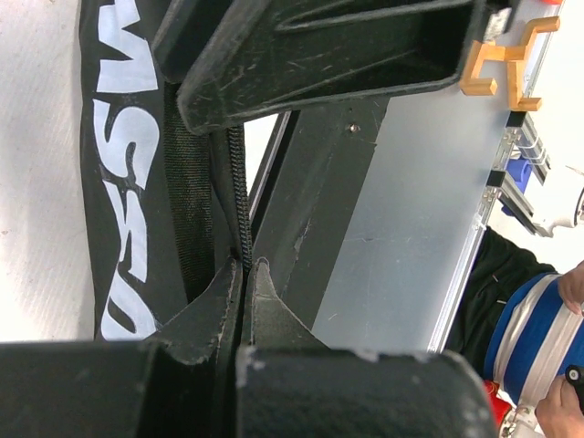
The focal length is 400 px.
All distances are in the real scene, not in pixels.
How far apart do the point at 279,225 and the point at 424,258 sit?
34.6 cm

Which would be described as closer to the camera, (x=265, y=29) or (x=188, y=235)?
(x=265, y=29)

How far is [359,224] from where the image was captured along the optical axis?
0.492 meters

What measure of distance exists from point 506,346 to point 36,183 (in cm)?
106.3

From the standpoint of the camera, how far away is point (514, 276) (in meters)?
1.044

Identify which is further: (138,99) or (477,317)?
(477,317)

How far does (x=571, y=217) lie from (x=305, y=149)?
808 mm

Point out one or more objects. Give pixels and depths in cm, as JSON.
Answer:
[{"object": "person", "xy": [569, 328], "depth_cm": 93.1}, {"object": "aluminium rail", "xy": [405, 201], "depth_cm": 56.2}]

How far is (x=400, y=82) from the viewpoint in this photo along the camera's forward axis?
11.9 centimetres

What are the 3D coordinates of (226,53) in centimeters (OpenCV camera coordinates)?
(-1.7, -4.2, 10.0)

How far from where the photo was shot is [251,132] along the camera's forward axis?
13.57 inches

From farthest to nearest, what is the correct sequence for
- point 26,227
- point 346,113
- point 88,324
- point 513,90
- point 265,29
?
point 513,90, point 346,113, point 88,324, point 26,227, point 265,29

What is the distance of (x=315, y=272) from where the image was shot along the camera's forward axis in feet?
1.477

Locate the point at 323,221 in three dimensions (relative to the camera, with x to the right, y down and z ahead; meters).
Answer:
(0.034, 0.003, 0.441)

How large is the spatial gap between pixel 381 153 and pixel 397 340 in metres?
0.323

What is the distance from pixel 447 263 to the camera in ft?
2.365

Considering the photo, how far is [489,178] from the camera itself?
2.517 ft

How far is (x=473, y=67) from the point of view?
1.928 ft
